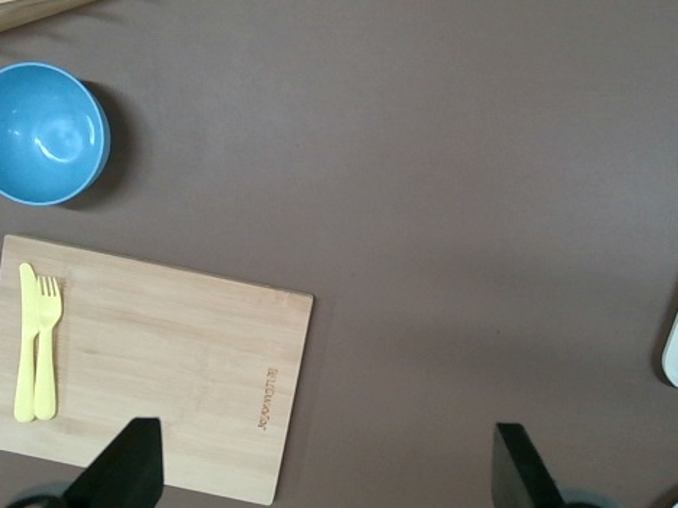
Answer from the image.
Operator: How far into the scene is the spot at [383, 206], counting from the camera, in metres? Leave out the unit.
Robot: 0.587
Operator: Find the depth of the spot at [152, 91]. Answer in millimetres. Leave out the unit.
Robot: 585
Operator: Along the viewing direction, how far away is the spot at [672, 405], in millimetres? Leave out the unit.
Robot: 597
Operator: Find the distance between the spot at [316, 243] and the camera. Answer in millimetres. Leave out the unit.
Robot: 596
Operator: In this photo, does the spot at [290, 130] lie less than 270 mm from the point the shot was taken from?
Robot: Nope.
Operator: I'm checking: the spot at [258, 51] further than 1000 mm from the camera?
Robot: Nope.
